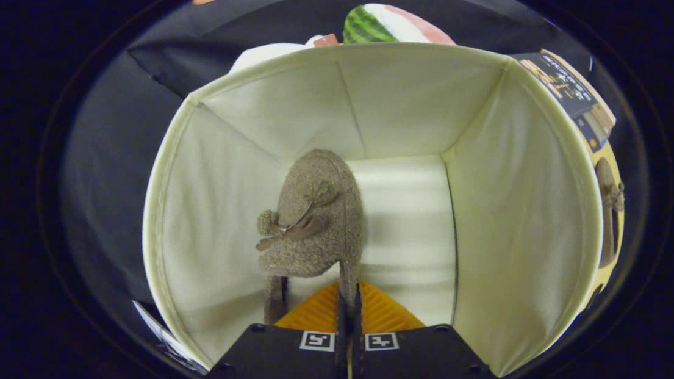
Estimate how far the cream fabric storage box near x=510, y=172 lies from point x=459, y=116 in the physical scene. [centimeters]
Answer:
7.1
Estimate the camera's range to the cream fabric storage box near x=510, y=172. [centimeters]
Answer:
8.9
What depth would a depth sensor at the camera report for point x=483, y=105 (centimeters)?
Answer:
10.6
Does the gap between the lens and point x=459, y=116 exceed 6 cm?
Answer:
Yes.
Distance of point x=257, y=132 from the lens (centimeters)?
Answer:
16.8
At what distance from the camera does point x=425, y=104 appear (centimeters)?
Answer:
12.2
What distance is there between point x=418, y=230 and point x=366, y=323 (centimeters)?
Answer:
14.5
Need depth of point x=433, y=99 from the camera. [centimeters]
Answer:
11.4
